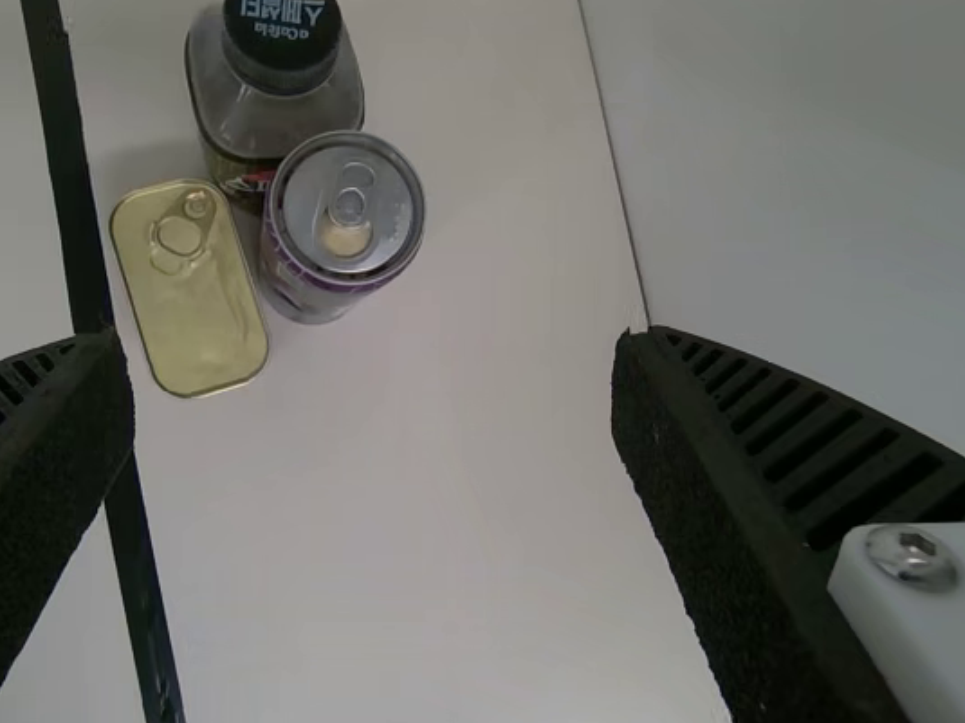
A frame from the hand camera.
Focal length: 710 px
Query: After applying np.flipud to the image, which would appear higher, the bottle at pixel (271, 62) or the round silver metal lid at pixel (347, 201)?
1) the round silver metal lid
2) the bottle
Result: 1
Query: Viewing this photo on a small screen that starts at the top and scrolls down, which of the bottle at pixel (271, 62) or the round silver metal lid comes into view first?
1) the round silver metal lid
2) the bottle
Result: 2
